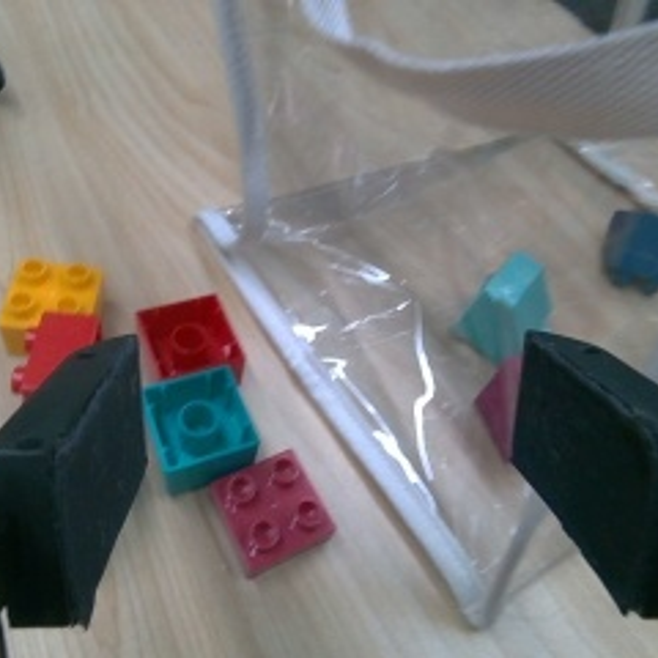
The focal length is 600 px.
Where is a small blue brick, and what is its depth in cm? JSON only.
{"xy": [204, 431], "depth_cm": 19.1}
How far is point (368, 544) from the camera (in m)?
0.200
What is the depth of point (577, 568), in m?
0.205
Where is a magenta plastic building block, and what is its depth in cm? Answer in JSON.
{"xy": [275, 516], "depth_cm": 19.1}
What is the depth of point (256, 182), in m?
0.215
